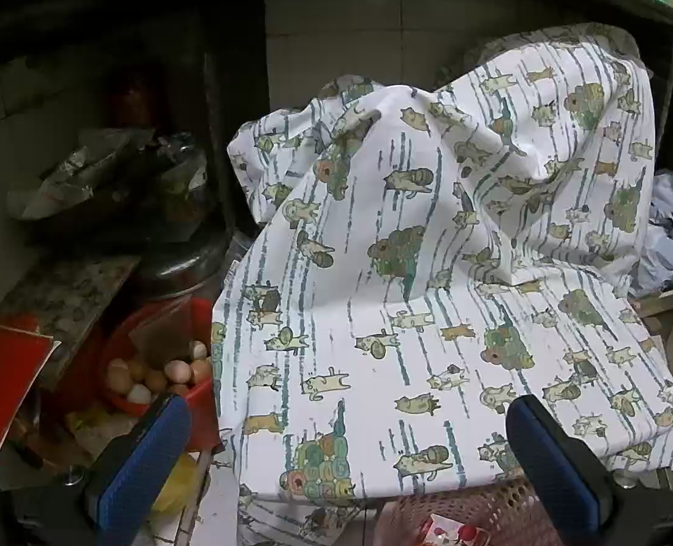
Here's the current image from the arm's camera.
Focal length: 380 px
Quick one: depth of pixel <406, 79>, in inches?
It's roughly 28.9 inches from the lens.
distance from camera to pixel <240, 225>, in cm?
Roughly 66.4 centimetres.
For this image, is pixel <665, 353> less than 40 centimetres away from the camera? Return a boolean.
false
